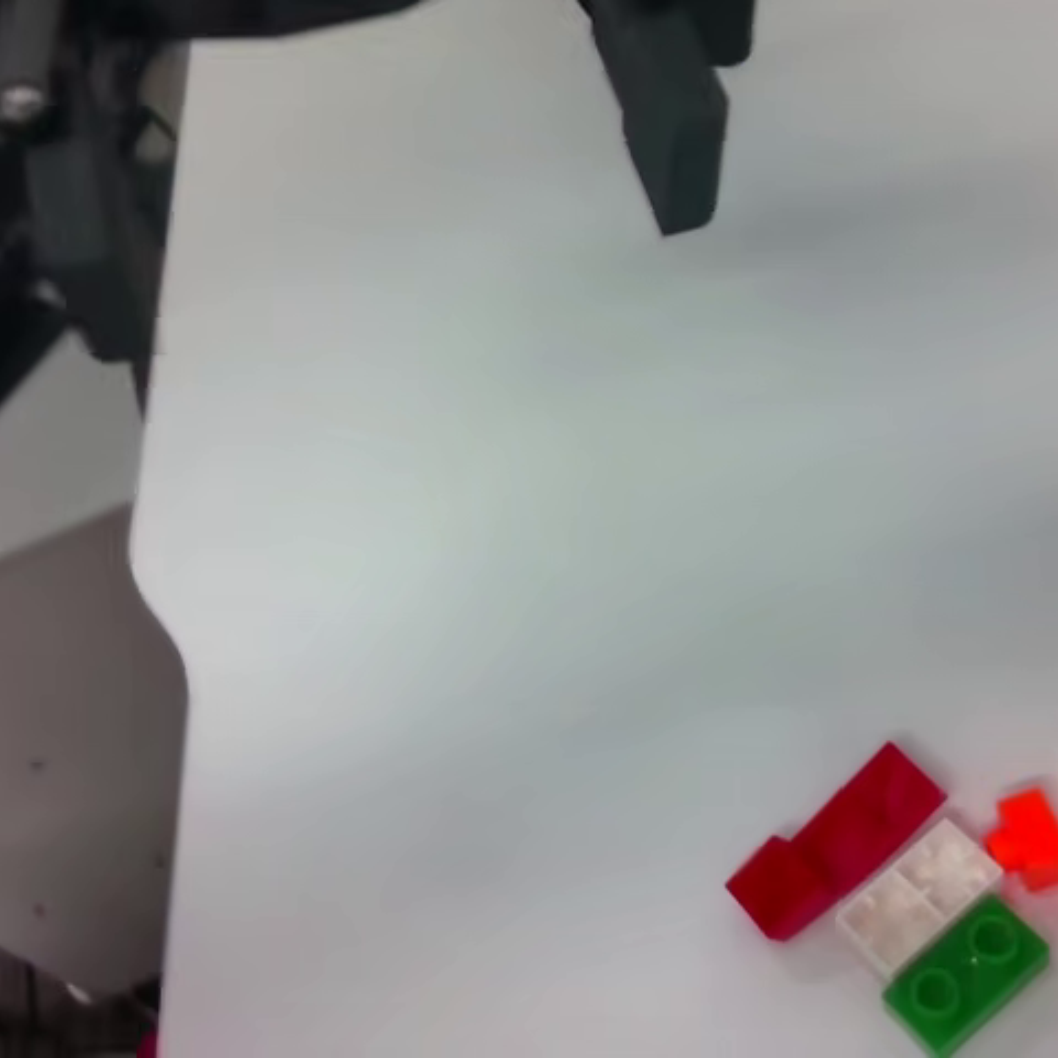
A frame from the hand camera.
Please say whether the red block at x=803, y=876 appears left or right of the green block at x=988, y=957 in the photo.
Left
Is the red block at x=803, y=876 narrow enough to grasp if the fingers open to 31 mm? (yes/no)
Yes
